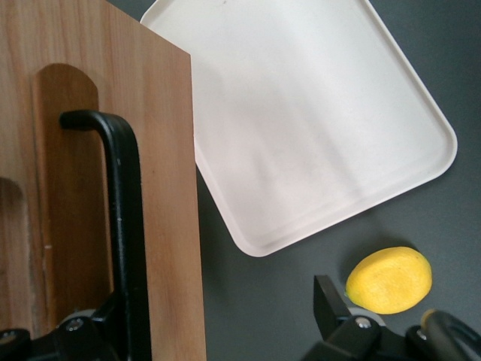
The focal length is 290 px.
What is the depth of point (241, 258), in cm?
38.4
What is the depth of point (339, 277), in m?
0.333
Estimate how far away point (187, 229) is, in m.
0.199
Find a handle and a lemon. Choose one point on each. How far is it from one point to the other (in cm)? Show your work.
Handle: pixel (125, 225), depth ≈ 11.7 cm
Lemon: pixel (389, 279), depth ≈ 27.4 cm
Gap across the image ≈ 20.2 cm
Depth gap = 27.4 − 11.7 = 15.7 cm
Distance = √(gap across the image² + depth gap²) = √(20.2² + 15.7²) = 25.6 cm
